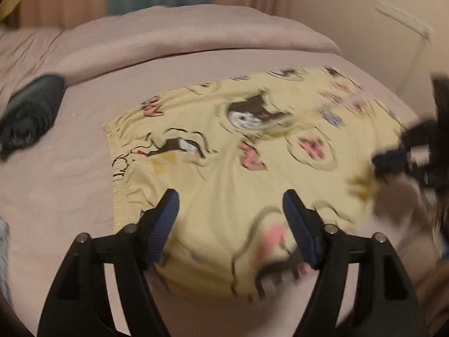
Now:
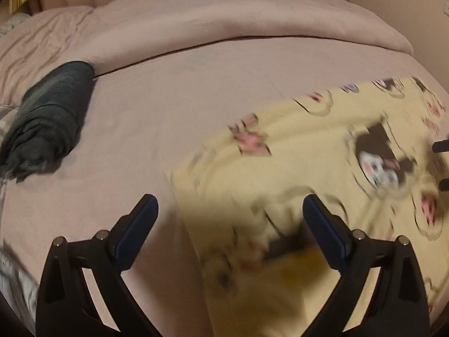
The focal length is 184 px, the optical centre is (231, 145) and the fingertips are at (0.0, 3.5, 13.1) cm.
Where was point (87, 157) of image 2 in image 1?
[58, 133]
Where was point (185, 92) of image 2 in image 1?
[121, 91]
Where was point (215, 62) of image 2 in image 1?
[145, 73]
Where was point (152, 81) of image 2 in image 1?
[103, 87]
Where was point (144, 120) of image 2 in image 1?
[95, 109]
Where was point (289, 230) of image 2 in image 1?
[163, 146]
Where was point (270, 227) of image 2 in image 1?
[152, 145]
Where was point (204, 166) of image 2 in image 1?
[123, 121]
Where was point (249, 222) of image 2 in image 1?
[142, 145]
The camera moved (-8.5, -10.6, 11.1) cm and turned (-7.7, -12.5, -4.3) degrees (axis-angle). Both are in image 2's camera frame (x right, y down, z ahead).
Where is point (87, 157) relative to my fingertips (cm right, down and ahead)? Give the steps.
In image 1: (58, 133)
Lens distortion: too large to triangulate
Depth ≈ 19.5 cm
Right of the camera ≈ -19.7 cm
Down from the camera ≈ 1.6 cm
Offset = (right, down, depth) − fingertips = (-19.7, 1.6, 19.5) − (0.0, 3.5, 13.1) = (-19.7, -1.9, 6.4) cm
Between the fingers? no
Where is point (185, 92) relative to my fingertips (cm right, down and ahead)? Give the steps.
In image 1: (121, 91)
Lens distortion: too large to triangulate
Depth ≈ 25.8 cm
Right of the camera ≈ -6.8 cm
Down from the camera ≈ -7.8 cm
Offset = (right, down, depth) − fingertips = (-6.8, -7.8, 25.8) − (0.0, 3.5, 13.1) = (-6.8, -11.3, 12.7) cm
Between the fingers? no
